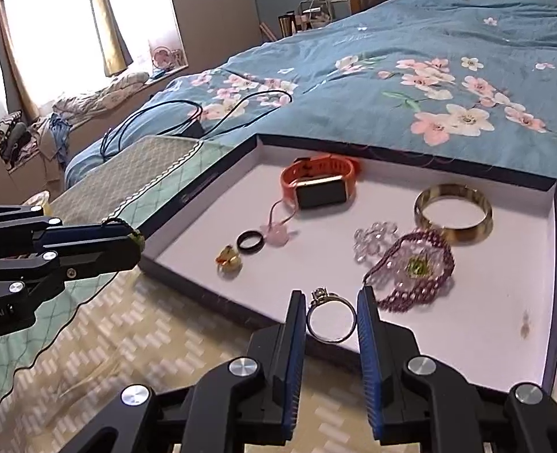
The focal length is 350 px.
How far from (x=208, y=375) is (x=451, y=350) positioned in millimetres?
149

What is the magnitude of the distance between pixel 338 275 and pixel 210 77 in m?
1.06

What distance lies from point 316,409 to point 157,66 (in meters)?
2.77

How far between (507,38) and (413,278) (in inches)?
52.67

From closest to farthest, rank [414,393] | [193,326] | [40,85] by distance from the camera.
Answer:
1. [414,393]
2. [193,326]
3. [40,85]

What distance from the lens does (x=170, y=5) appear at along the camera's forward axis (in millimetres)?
2065

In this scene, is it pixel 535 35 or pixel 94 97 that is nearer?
pixel 535 35

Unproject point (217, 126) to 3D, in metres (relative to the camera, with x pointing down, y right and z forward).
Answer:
(-0.233, -0.148, 0.799)

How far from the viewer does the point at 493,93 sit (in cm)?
61.0

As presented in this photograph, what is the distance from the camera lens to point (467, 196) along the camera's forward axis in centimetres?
26.1

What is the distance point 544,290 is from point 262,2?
310.6 cm

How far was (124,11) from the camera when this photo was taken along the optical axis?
81.76 inches

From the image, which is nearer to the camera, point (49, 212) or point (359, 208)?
point (359, 208)

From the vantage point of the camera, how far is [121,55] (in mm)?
2187

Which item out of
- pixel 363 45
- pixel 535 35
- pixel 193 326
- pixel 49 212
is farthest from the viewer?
pixel 535 35

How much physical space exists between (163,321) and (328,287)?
122mm

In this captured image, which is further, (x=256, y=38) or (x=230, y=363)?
(x=256, y=38)

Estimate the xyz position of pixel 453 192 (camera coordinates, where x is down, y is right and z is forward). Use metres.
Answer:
(-0.028, 0.145, 0.268)

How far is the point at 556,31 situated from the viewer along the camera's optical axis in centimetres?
99.6

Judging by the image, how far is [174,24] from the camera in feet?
7.12

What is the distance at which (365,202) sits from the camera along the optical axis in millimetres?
290

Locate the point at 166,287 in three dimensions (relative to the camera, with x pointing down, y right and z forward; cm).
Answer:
(4.8, -9.0, 26.7)

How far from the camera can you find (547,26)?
3.383 feet
